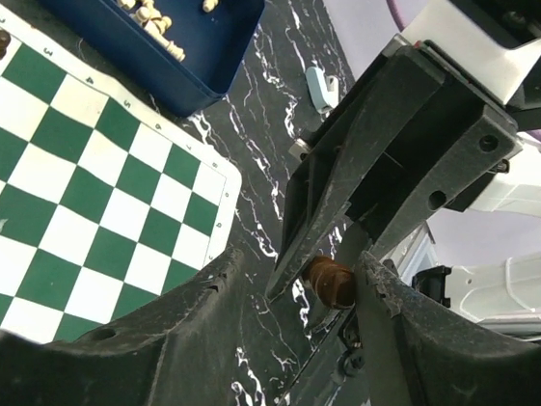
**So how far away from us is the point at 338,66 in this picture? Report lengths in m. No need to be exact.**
Approximately 0.73 meters.

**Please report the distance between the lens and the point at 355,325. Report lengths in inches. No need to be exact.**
Roughly 23 inches.

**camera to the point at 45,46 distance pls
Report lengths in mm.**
Close to 359 millimeters.

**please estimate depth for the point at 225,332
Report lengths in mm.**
Approximately 110 millimeters.

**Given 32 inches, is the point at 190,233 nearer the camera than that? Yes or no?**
Yes.

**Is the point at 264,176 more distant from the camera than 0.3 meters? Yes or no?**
Yes.

